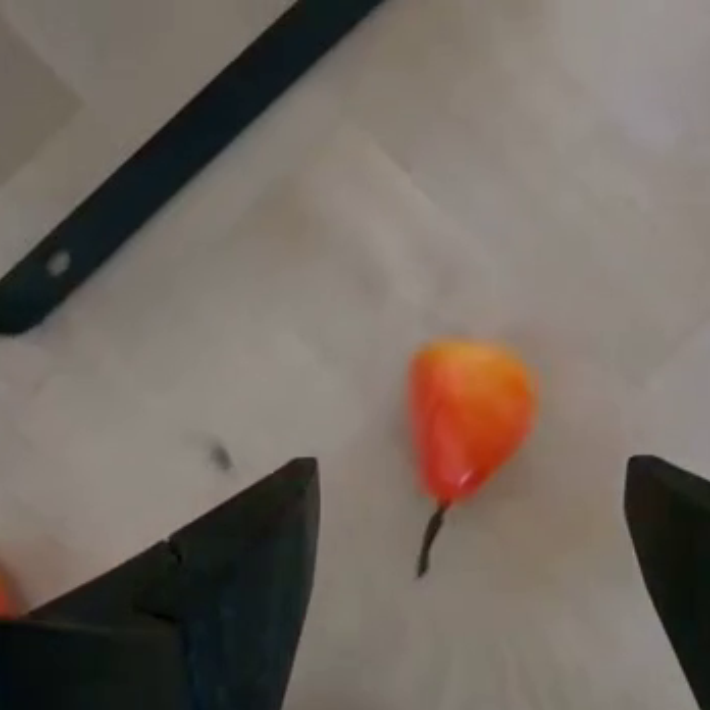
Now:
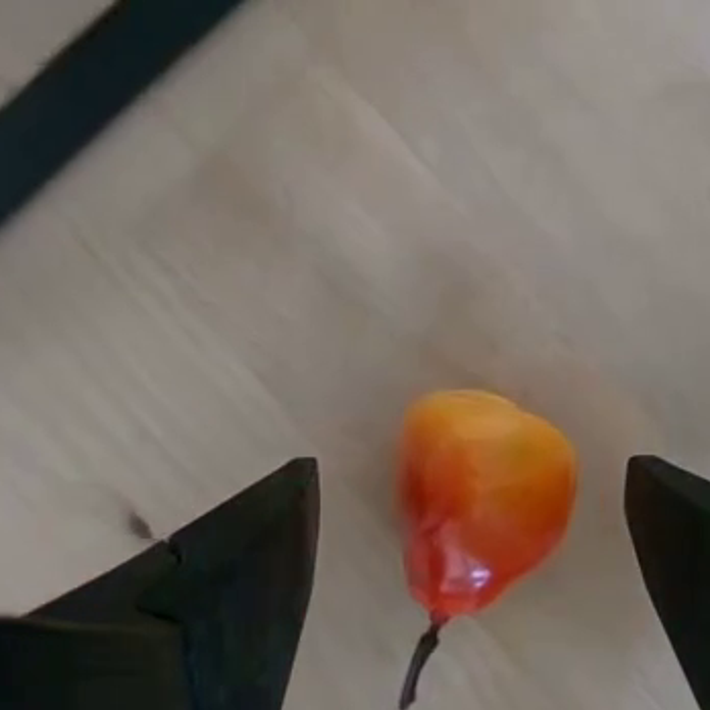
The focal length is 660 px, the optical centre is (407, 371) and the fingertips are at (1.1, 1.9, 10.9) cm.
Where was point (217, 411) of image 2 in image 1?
[280, 370]
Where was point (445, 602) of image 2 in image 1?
[447, 491]
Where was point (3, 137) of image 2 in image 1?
[127, 183]
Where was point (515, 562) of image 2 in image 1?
[496, 456]
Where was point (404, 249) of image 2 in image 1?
[411, 250]
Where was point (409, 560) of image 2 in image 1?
[420, 463]
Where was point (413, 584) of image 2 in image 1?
[424, 480]
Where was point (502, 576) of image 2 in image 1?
[488, 467]
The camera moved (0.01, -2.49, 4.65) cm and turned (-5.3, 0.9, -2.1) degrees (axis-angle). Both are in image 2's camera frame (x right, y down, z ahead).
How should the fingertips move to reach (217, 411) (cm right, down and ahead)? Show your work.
In image 1: (280, 370)
Lens distortion: small
Corrected for the turn = (280, 370) rotated by (5.3, -0.9, 2.1) degrees = (270, 304)
Shift in y = 304 - 411 = -107 px
Pixels from centre = 304 - 371 = -67 px
Depth = (focal length * move down - pixels from centre * move ahead) / shift = (660 * (-2.49) - (-67) * 4.65) / (-107) = (-1643.4 - (-311.55)) / (-107) = -1331.85 / (-107) = 12.4 cm
Right of the camera = (x - centre x) * depth / focal length = (217 - 407) * 12.4 / 660 = -3.6 cm
Down from the camera = (y - centre y) * depth / focal length = (411 - 371) * 12.4 / 660 = 0.8 cm
Offset = (right, down, depth) - fingertips = (-3.6, 0.8, 12.4) - (1.1, 1.9, 10.9) = (-4.7, -1.1, 1.5) cm
If I closed now, would that point be between the fingertips? no
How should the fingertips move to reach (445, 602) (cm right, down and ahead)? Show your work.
In image 1: (447, 491)
Lens distortion: small
Corrected for the turn = (447, 491) rotated by (5.3, -0.9, 2.1) degrees = (433, 430)
Shift in y = 430 - 602 = -172 px
Pixels from centre = 430 - 371 = 59 px
Depth = (focal length * move down - pixels from centre * move ahead) / shift = (660 * (-2.49) - 59 * 4.65) / (-172) = (-1643.4 - 274.35) / (-172) = -1917.75 / (-172) = 11.1 cm
Right of the camera = (x - centre x) * depth / focal length = (445 - 407) * 11.1 / 660 = 0.6 cm
Down from the camera = (y - centre y) * depth / focal length = (602 - 371) * 11.1 / 660 = 3.9 cm
Offset = (right, down, depth) - fingertips = (0.6, 3.9, 11.1) - (1.1, 1.9, 10.9) = (-0.5, 2.0, 0.2) cm
If I closed now, would that point be between the fingertips? no
